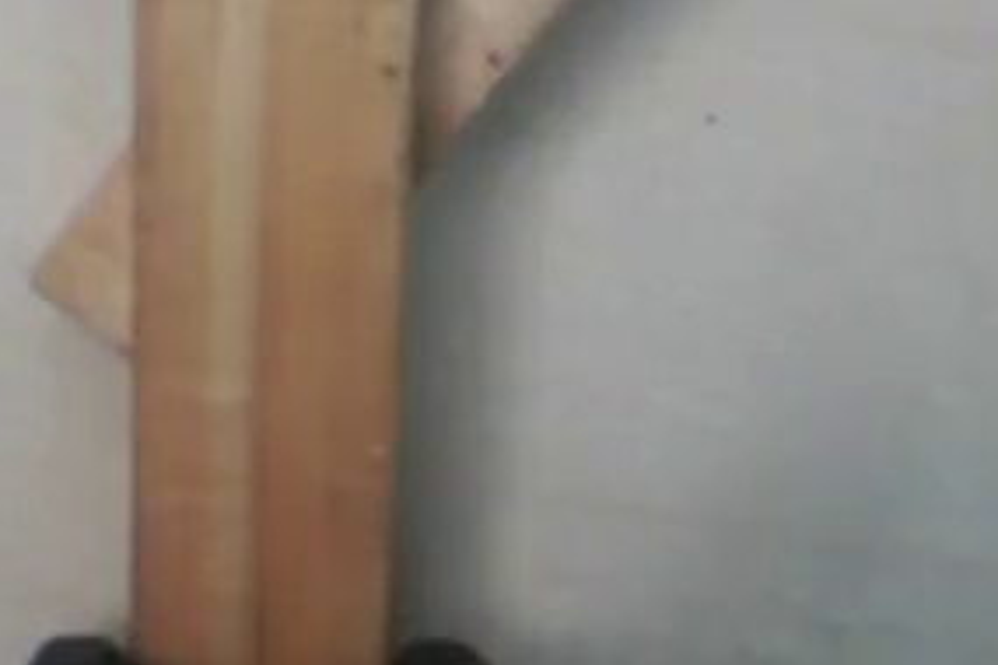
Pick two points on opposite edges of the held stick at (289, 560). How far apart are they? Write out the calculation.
Actual size ≈ 1.6 cm
Opposite edges: (135, 554), (390, 565)
Size in the image = √((390 - 135)² + (565 - 554)²) = 255 px
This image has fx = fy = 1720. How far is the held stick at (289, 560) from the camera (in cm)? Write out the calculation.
Distance from the camera = focal length × actual size / size in the image = 1720 × 1.6 / 255 = 10.8 cm
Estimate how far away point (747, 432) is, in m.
0.132
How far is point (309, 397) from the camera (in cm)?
10.8
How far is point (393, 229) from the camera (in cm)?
10.6
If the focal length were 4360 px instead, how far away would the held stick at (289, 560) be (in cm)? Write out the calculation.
Distance from the camera = focal length × actual size / size in the image = 4360 × 1.6 / 255 = 27.4 cm
